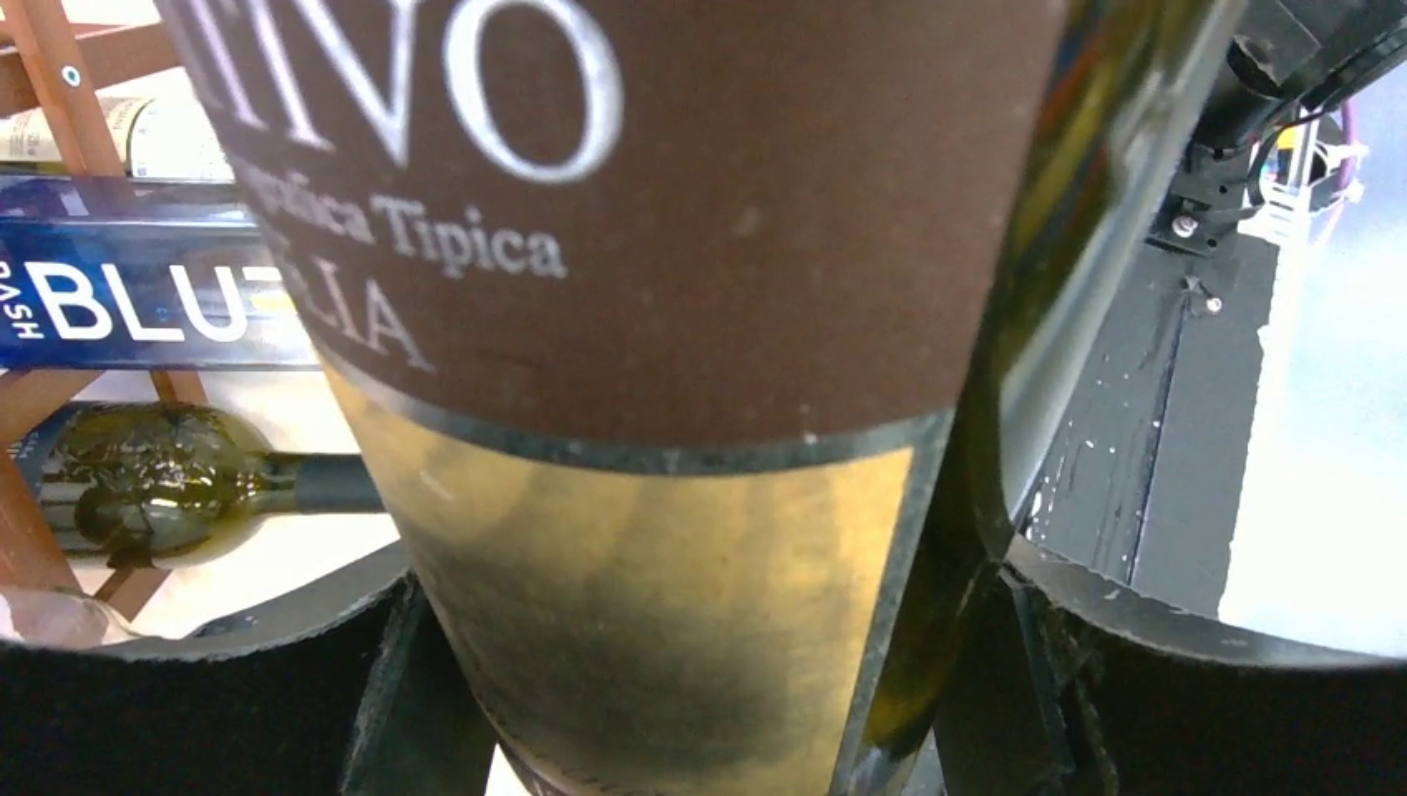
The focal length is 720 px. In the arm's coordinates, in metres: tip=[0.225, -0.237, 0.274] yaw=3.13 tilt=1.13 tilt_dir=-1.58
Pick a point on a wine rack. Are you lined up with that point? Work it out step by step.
Wine rack: pixel (65, 58)
Where the gripper would land if it went straight down: (715, 490)
Gap right in the image ≈ -0.256 m
Gap up in the image ≈ 0.181 m
Image right, in the arm's axes = (cos(yaw), sin(yaw)) = (cos(3.13), sin(3.13)) = (-1.000, 0.012)
Image up, in the arm's axes = (-sin(yaw), cos(yaw)) = (-0.012, -1.000)
Move = gap right * image right + gap up * image up = -0.256 * (-1.000, 0.012) + 0.181 * (-0.012, -1.000) = (0.254, -0.184) m
New position = tip + move = (0.225, -0.237) + (0.254, -0.184) = (0.479, -0.421) m
Distance to move = sqrt(0.254^2 + (-0.184)^2) = 0.314 m
Lined up (within 0.02 m)? 0.314 >= 0.02, so no
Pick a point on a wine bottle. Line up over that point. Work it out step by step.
Wine bottle: pixel (158, 480)
Where the gripper would land if it went straight down: (715, 490)
Gap right in the image ≈ -0.236 m
Gap up in the image ≈ 0.024 m
Image right, in the arm's axes = (cos(yaw), sin(yaw)) = (cos(3.13), sin(3.13)) = (-1.000, 0.012)
Image up, in the arm's axes = (-sin(yaw), cos(yaw)) = (-0.012, -1.000)
Move = gap right * image right + gap up * image up = -0.236 * (-1.000, 0.012) + 0.024 * (-0.012, -1.000) = (0.236, -0.027) m
New position = tip + move = (0.225, -0.237) + (0.236, -0.027) = (0.461, -0.264) m
Distance to move = sqrt(0.236^2 + (-0.027)^2) = 0.238 m
Lined up before moving (within 0.02 m)? 0.238 >= 0.02, so no
